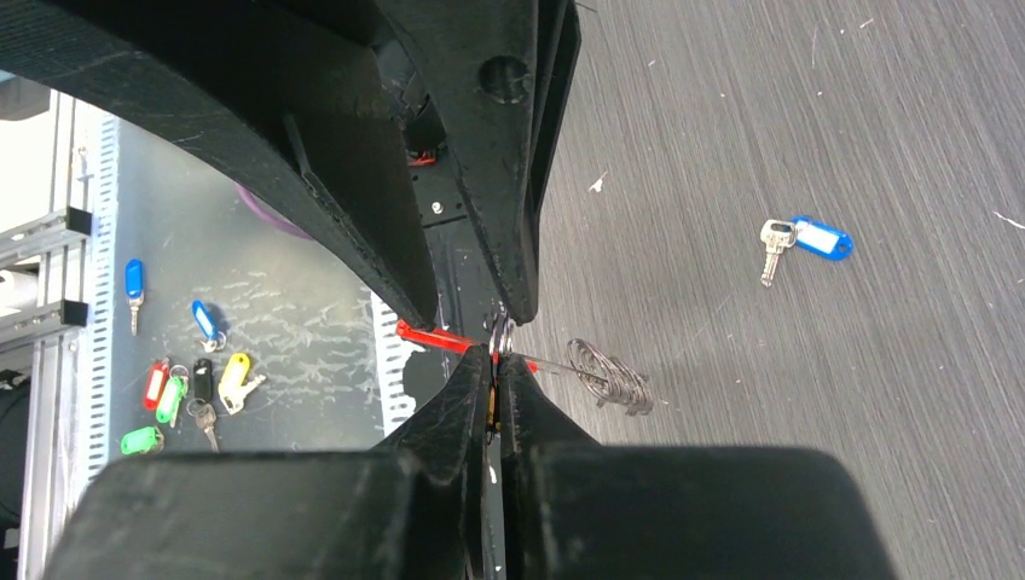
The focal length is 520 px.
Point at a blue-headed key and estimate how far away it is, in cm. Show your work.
Position in the image: (133, 271)
Endpoints: (134, 259), (134, 335)
Size in the image = 335 - 259 = 76 px
Actual size ≈ 8.8 cm
Depth = focal length · actual size / size in the image = 520 · 8.8 / 76 = 60.2 cm
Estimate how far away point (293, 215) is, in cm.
11.0
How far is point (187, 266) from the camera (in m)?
0.576
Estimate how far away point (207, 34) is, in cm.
7.8
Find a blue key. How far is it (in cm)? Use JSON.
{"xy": [823, 241], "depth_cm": 39.1}
